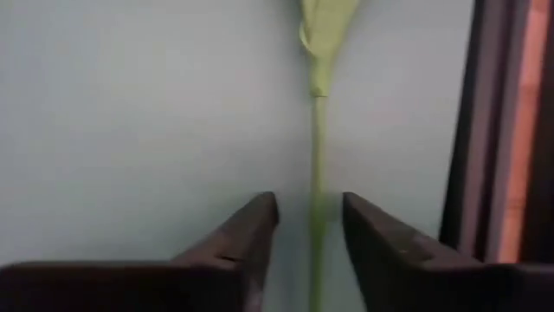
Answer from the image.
the point at (390, 265) camera depth	6.7 cm.
the point at (179, 135) depth (from camera)	8.2 cm.
sensor-to-point at (245, 74) distance	8.5 cm.
point-to-point distance the point at (170, 157)–the point at (446, 243)	9.8 cm.
the point at (338, 106) camera depth	8.8 cm.
camera range to the point at (170, 157)	8.0 cm.
d(the point at (245, 74), the point at (390, 265))	6.5 cm.
